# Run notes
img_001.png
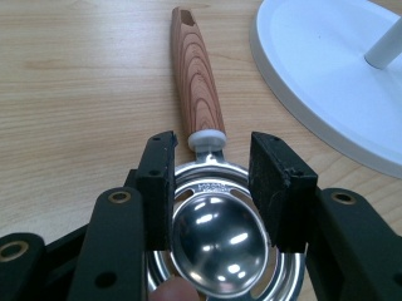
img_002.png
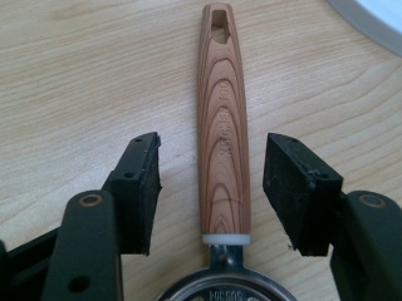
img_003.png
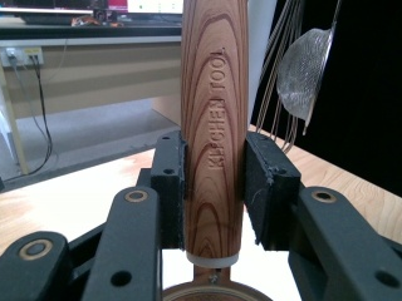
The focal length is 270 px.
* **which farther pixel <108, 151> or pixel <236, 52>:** pixel <108, 151>
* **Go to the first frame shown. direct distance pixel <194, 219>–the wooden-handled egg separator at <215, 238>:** 12 millimeters
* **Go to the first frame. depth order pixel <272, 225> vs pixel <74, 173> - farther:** pixel <74, 173>
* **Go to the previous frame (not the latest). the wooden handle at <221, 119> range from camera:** 123 millimeters
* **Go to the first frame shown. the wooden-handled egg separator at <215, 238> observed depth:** 117 millimeters
